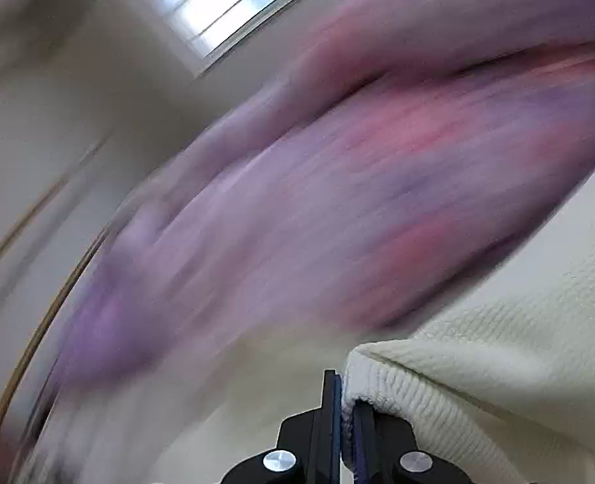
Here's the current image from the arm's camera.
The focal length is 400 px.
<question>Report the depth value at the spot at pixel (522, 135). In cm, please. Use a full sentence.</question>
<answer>Along the camera's viewing axis, the spot at pixel (522, 135) is 35 centimeters out.</answer>
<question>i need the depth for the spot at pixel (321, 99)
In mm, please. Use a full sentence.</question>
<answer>Relative to the camera, the spot at pixel (321, 99) sits at a depth of 550 millimeters.</answer>
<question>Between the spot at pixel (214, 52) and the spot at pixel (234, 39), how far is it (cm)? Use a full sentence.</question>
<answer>The real-world distance between the spot at pixel (234, 39) and the spot at pixel (214, 52) is approximately 19 centimeters.</answer>
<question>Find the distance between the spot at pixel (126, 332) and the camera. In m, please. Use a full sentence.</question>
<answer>From the lens, the spot at pixel (126, 332) is about 0.83 meters away.</answer>
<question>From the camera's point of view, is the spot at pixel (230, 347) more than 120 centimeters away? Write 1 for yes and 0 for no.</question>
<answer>0</answer>
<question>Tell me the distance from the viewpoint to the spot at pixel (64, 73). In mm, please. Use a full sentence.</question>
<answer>Seen from the camera, the spot at pixel (64, 73) lies at a depth of 2895 millimeters.</answer>
